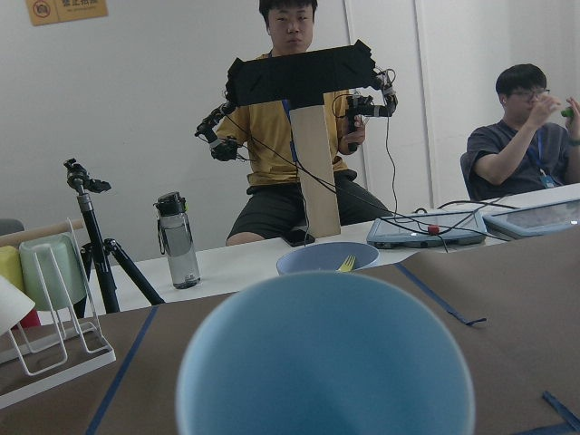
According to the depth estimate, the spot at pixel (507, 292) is 0.5 metres from the camera.
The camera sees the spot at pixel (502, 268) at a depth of 0.6 metres.
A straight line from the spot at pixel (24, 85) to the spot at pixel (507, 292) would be 2.5 metres long.
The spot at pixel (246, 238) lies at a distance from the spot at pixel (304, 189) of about 0.3 metres.
